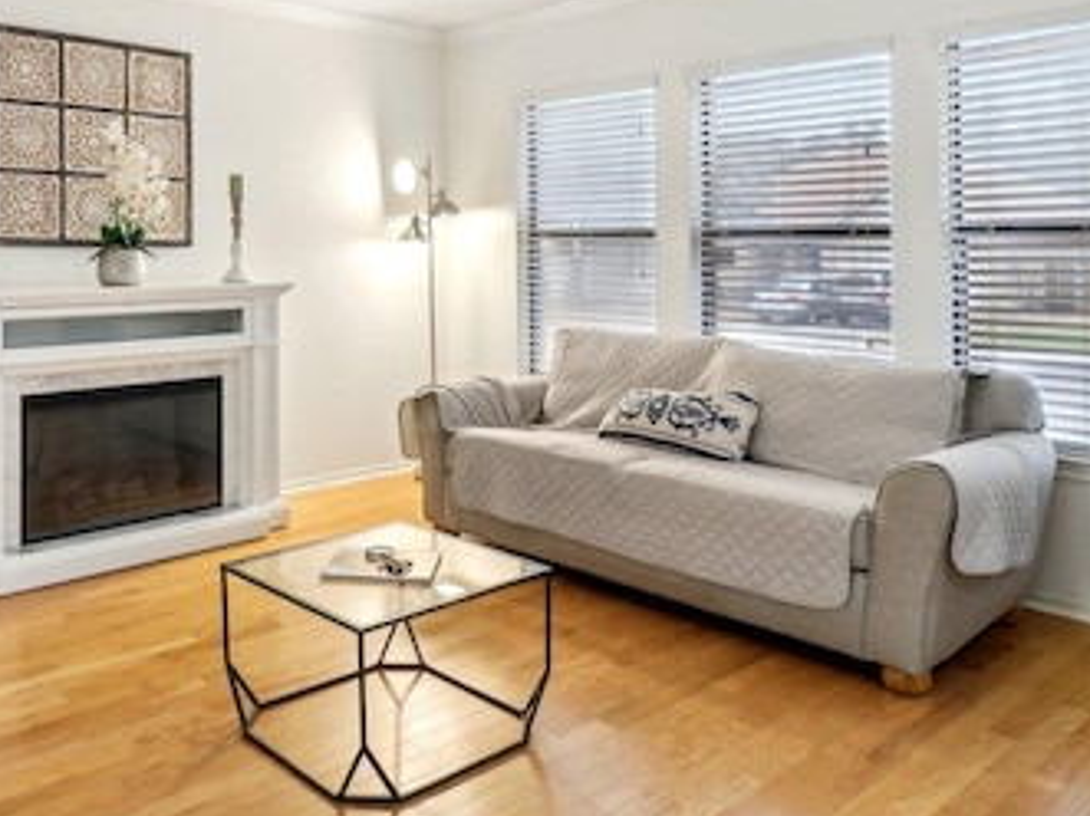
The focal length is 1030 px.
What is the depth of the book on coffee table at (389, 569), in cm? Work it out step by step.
Opposite edges: (324, 564), (439, 567)
Real size ≈ 30.8 cm
Size in the image = √((439 − 324)² + (567 − 564)²) = 115 px
Distance = focal length × real size ÷ size in the image = 1030 × 30.8 ÷ 115 = 275.9 cm
